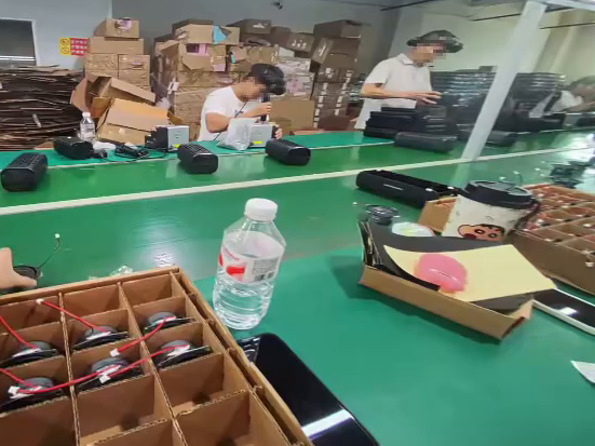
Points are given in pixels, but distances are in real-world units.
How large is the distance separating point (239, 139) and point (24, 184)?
98.0 centimetres

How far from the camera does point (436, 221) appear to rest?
919mm

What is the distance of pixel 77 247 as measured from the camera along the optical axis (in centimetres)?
55.7

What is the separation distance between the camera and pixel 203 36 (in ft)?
9.851

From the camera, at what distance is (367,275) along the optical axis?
0.617m

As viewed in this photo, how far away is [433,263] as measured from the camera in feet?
2.138

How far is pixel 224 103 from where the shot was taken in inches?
74.25

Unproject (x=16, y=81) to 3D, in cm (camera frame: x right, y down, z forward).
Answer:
(-262.9, -179.6, 236.7)

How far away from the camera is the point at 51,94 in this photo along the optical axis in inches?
101.24

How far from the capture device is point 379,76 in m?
2.444

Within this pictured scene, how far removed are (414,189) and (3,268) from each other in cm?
104.5

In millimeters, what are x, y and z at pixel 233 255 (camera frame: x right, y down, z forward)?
(-70, 50, 404)

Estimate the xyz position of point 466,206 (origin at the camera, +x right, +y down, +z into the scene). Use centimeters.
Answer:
(26.6, -4.7, 73.7)

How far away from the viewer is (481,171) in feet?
6.616

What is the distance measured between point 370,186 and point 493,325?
0.632 metres

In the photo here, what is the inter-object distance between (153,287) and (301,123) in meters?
5.304
